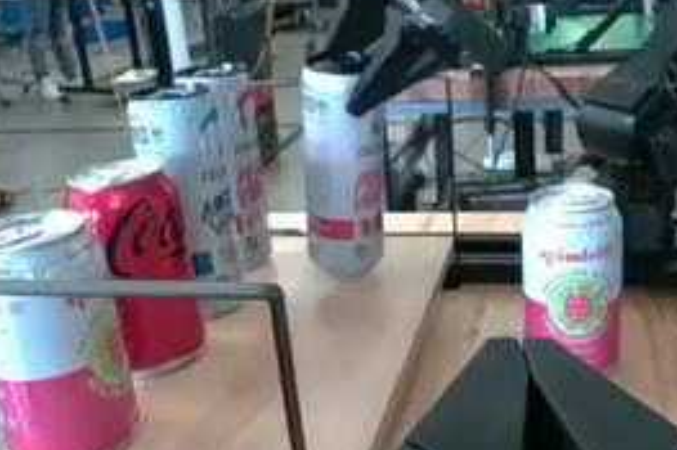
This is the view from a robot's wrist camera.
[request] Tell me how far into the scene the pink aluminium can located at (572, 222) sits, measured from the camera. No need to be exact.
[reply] Approximately 0.52 m.
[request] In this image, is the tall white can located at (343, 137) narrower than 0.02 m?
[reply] No.
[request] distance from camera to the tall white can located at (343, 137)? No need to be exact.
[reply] Approximately 0.58 m.
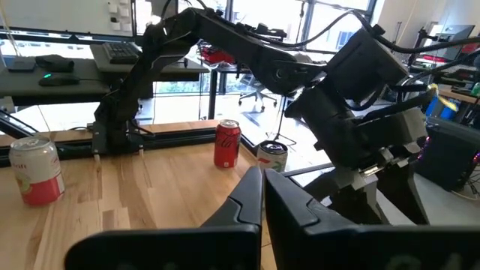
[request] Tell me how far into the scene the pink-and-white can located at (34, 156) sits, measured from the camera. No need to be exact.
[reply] Approximately 0.42 m.
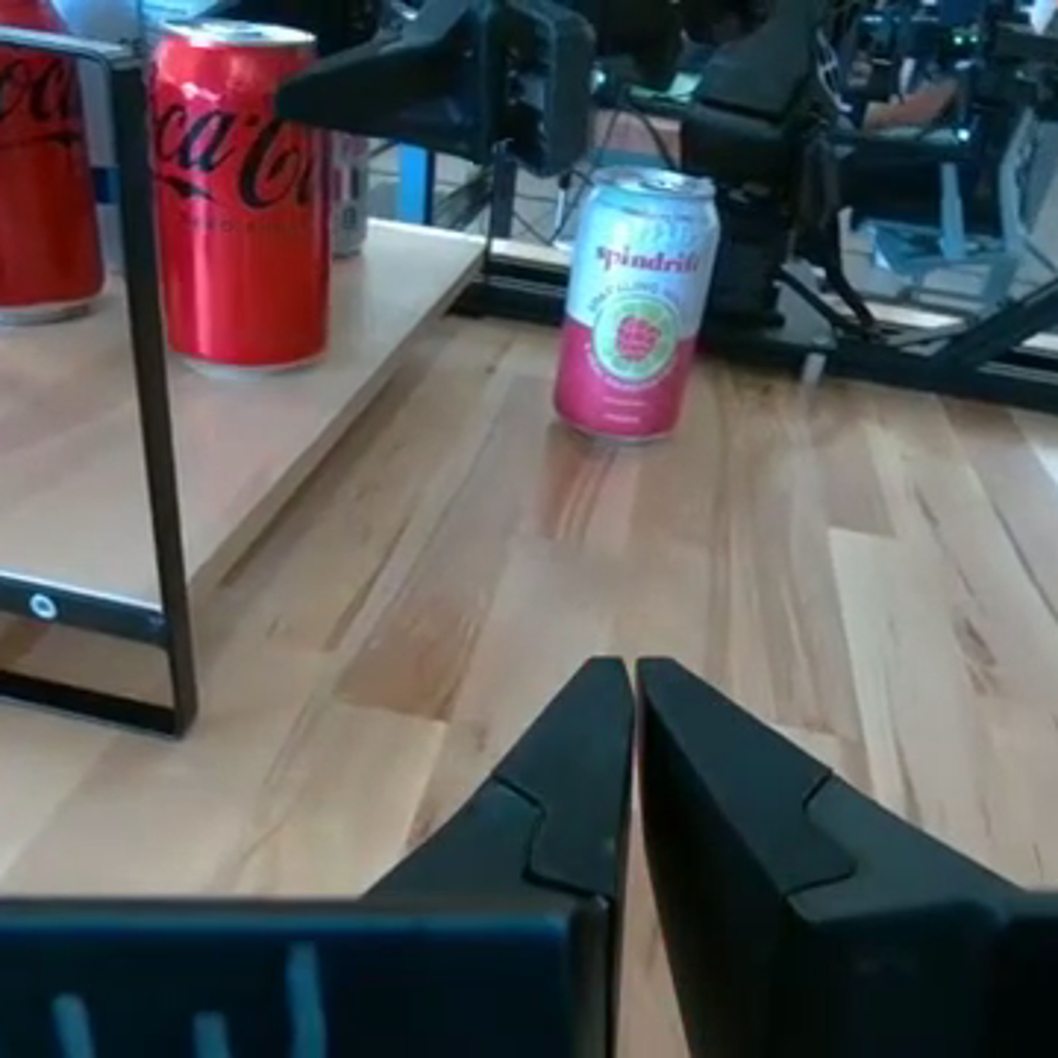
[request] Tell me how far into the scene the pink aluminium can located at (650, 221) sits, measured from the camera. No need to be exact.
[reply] Approximately 0.42 m.
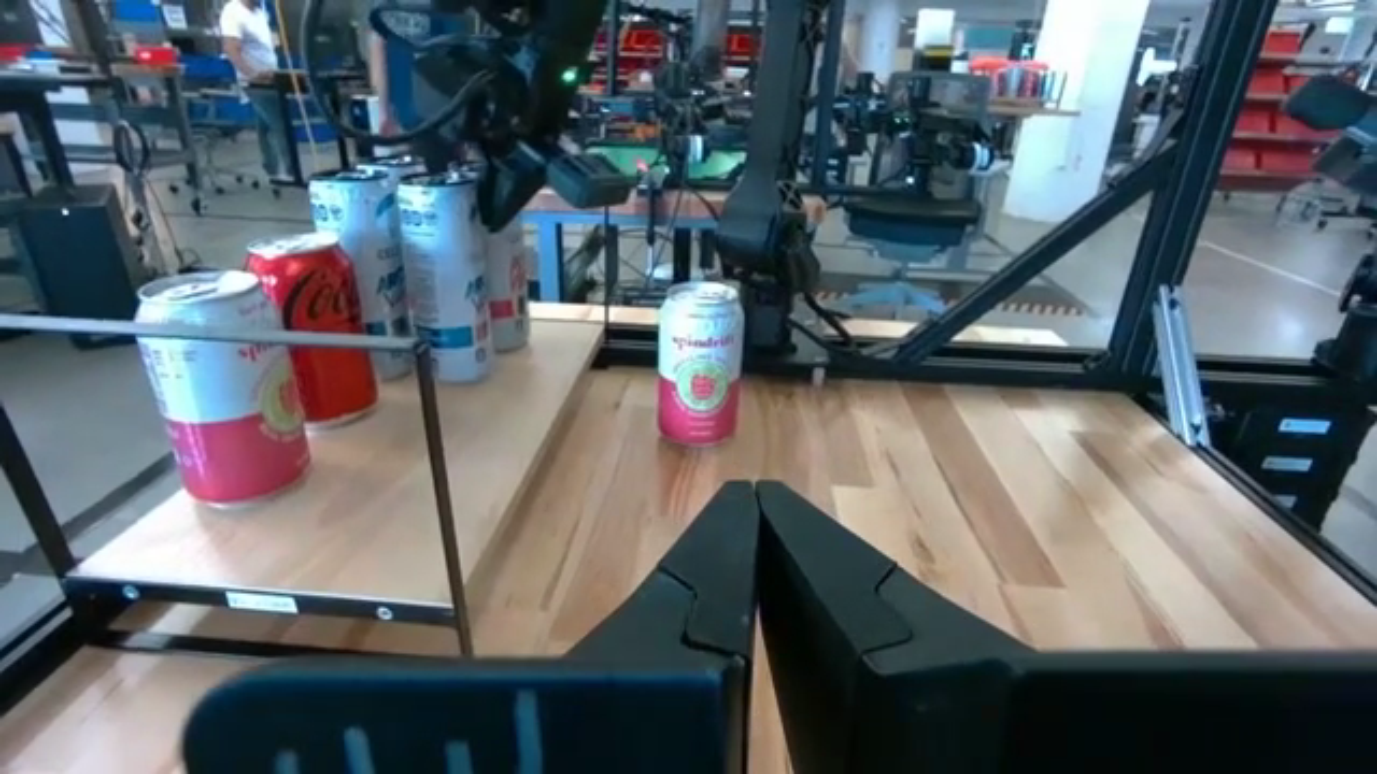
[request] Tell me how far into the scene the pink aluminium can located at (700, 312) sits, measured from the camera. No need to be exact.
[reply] Approximately 0.52 m.
